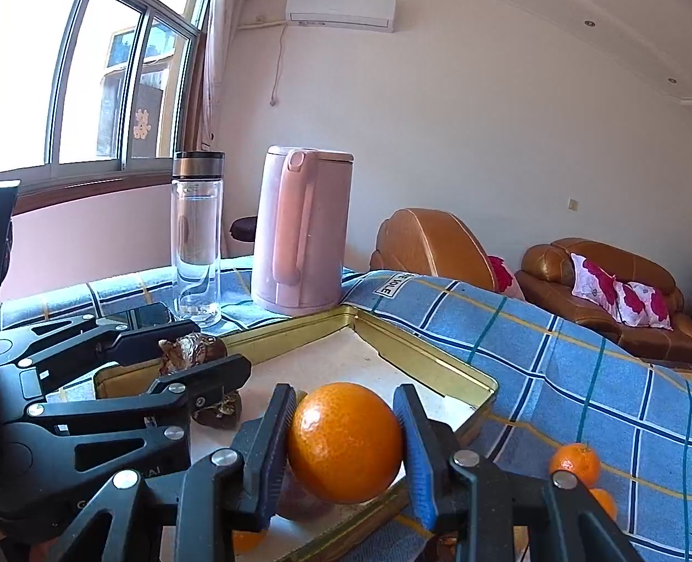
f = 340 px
Query: Estimate depth: the spot at pixel 249,184. I need it in cm. Don't use digits.
Result: Two hundred forty-seven centimetres
Query: Estimate depth: the spot at pixel 504,386. I need it in cm. Don't use digits.
Result: Thirty-two centimetres
Query: Estimate depth: the spot at pixel 502,177. I need it in cm. Don't use digits.
Result: Two hundred thirty-five centimetres
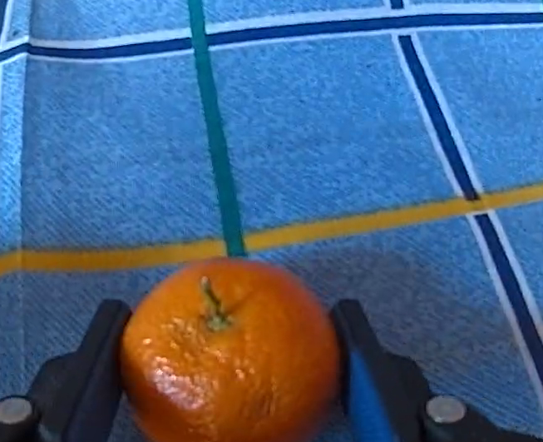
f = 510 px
Query: Estimate depth: the spot at pixel 363,68. I need it in cm. Don't use digits.
Result: Seventeen centimetres
Query: Estimate depth: the spot at pixel 196,37. I need it in cm. Don't use digits.
Result: Seventeen centimetres
Query: Estimate depth: the spot at pixel 201,44. I need it in cm. Don't use digits.
Result: Seventeen centimetres
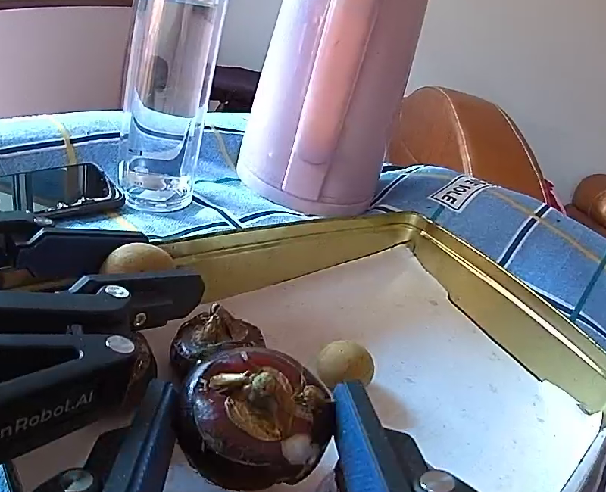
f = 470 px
Query: Estimate depth: the spot at pixel 263,17. I need it in cm. Don't use digits.
Result: Two hundred twenty-four centimetres
Query: Estimate depth: the spot at pixel 468,411. I need it in cm. Don't use digits.
Result: Twenty-three centimetres
Query: Estimate depth: the spot at pixel 578,187. I need it in cm. Don't use digits.
Result: Two hundred thirty-six centimetres
